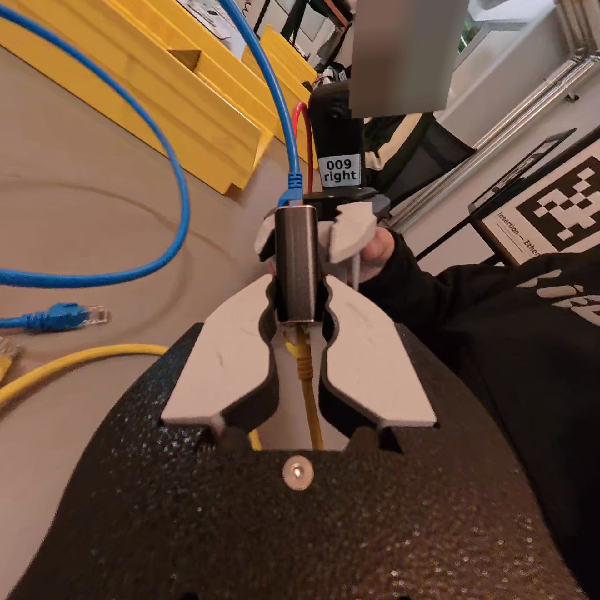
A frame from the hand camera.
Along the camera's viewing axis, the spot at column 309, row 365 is 13.1 cm out.
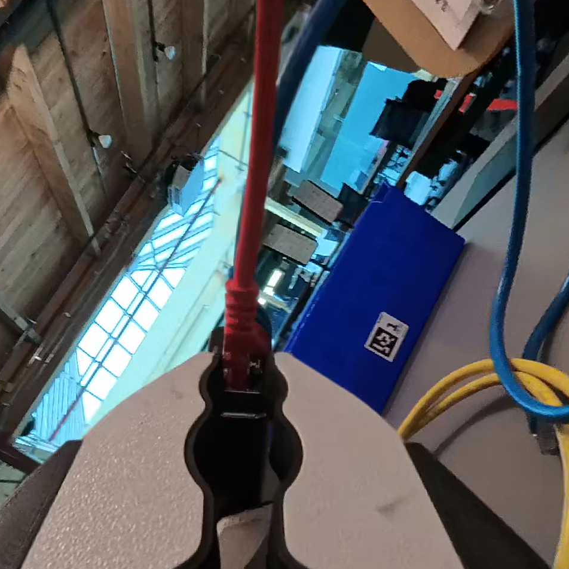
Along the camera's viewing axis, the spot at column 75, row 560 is 6.1 cm out.
